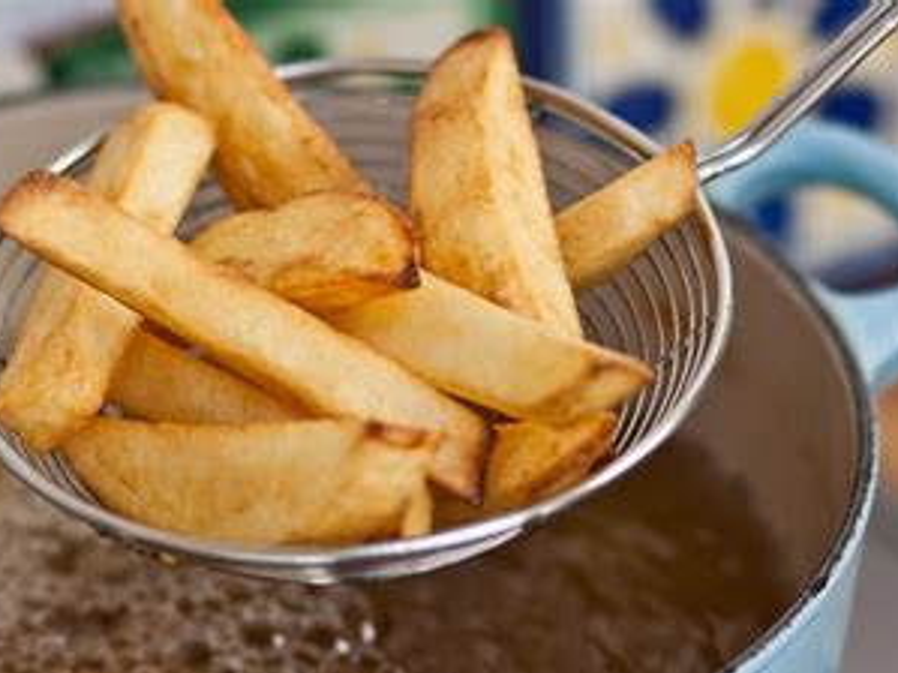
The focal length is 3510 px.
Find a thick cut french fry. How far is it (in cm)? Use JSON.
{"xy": [235, 322], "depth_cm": 57.1}
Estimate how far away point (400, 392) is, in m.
0.57
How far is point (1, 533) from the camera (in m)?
0.72
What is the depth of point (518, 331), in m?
0.56
